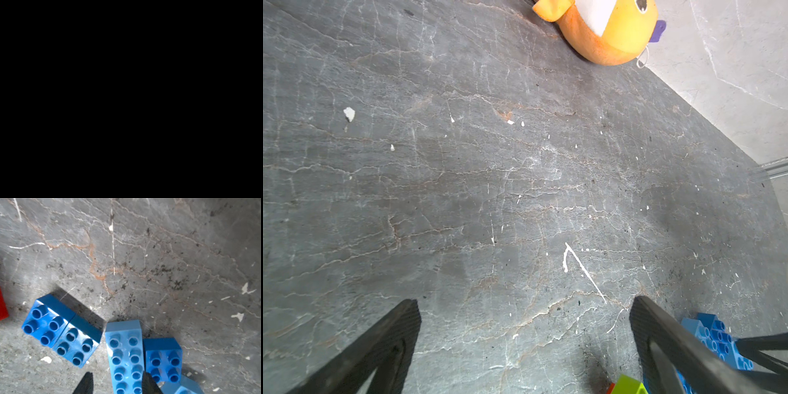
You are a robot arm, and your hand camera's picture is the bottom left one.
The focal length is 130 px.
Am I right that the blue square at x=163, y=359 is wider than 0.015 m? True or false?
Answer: True.
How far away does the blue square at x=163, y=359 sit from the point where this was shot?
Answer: 11.7 cm.
